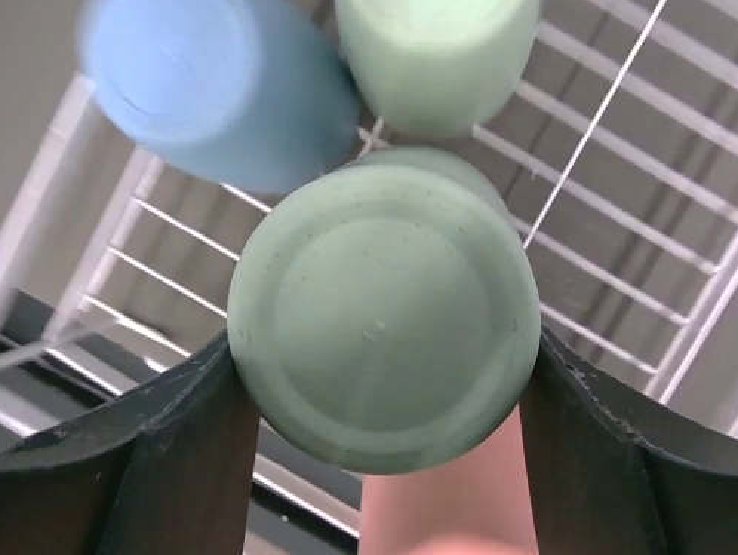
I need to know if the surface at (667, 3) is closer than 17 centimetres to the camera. no
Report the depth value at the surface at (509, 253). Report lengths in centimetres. roughly 11 centimetres
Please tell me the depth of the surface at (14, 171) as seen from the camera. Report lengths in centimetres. roughly 33 centimetres
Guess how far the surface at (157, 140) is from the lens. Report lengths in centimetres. roughly 17 centimetres
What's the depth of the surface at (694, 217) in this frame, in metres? roughly 0.29 metres
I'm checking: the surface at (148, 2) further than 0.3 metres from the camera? no
